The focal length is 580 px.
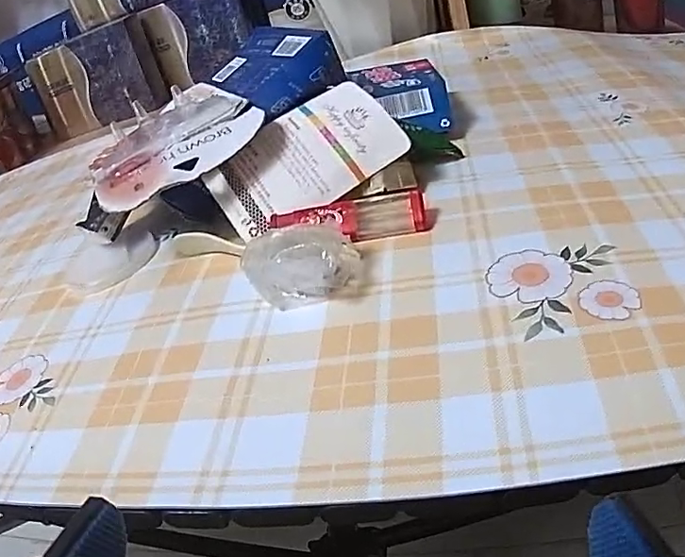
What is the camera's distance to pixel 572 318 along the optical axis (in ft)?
0.71

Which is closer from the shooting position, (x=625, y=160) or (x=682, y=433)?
(x=682, y=433)

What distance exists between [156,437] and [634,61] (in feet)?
1.71

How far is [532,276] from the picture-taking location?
246 millimetres

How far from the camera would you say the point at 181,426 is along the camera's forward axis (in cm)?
22.0

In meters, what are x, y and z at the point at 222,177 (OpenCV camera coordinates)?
(-0.070, -0.060, 0.335)

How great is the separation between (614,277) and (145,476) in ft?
0.69

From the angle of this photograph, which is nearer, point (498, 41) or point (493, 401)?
point (493, 401)

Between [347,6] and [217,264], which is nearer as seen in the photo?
[217,264]

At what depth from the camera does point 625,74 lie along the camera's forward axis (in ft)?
1.48

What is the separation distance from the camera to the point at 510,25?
0.62 metres

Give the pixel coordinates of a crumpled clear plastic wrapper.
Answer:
(303,268)

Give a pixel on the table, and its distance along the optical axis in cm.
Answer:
(548, 398), 18.8 cm

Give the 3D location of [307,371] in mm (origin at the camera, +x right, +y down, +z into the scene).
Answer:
(-14, 37, 230)

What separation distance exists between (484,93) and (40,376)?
1.300ft

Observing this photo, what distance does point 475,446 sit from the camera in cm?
18.0

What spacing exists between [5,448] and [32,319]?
0.12 meters

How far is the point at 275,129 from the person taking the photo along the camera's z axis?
33.9 centimetres

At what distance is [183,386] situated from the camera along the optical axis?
0.24 metres
